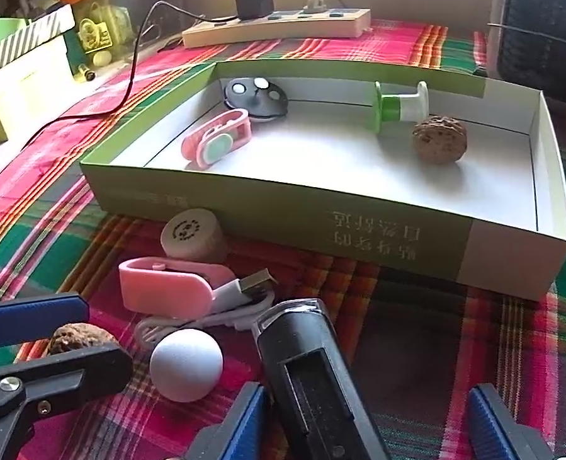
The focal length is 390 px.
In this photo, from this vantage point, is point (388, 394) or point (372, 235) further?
point (372, 235)

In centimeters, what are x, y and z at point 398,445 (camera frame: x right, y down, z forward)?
(3.4, 6.6, 10.2)

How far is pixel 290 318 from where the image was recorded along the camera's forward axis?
0.388 ft

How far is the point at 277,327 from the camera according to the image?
0.384ft

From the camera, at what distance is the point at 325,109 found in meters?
0.264

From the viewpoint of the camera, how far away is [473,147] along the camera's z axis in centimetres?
20.8

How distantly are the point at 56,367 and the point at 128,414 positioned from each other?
0.036m

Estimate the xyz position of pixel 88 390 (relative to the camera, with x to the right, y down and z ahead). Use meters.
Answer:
(-0.068, 0.049, 0.111)

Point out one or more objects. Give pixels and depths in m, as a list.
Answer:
- black case (327, 425): 0.093 m
- box (304, 203): 0.147 m

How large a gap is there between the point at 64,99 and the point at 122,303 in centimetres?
47.2

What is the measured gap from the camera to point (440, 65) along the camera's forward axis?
1.085ft

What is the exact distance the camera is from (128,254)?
0.625 ft

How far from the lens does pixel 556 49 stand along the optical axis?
0.677 feet

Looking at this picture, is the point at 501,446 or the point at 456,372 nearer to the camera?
the point at 501,446

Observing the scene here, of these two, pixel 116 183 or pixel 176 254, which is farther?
pixel 116 183

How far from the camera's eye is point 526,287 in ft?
0.407

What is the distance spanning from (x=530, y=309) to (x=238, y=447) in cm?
11.9

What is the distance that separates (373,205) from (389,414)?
0.234 feet
